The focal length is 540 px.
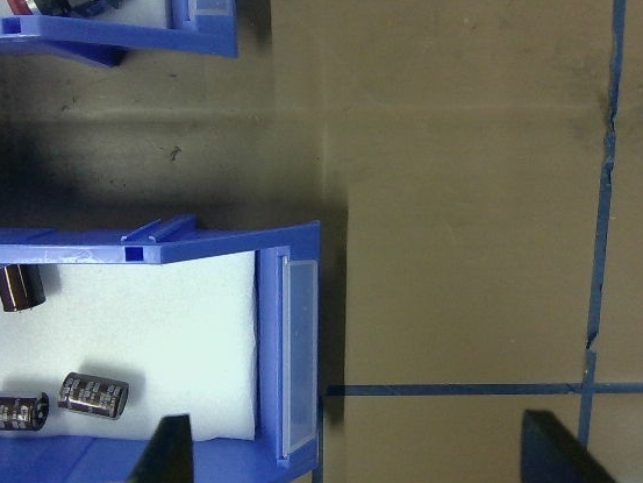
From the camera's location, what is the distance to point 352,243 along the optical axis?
1.483 ft

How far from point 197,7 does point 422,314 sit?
29.9 centimetres

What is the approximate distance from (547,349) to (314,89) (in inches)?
11.77

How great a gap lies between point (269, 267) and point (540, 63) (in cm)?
26.7

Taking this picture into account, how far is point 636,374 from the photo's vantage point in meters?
0.477

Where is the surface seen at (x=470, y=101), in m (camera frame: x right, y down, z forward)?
(0.119, -0.112, 0.431)

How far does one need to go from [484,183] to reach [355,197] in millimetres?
107

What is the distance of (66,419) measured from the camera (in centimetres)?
44.8

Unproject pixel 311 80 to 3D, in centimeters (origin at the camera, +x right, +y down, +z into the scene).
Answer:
(-0.8, -12.8, 42.6)

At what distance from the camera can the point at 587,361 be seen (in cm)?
47.4

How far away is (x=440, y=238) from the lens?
0.452m

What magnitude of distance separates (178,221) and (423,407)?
26.8cm

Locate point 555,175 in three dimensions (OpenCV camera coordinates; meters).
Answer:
(0.192, -0.055, 0.442)

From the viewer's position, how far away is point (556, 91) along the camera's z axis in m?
0.430

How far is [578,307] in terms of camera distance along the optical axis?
46.5 centimetres

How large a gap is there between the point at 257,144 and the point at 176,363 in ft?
0.627

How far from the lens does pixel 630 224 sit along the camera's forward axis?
45.1cm

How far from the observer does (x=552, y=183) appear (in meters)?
0.444
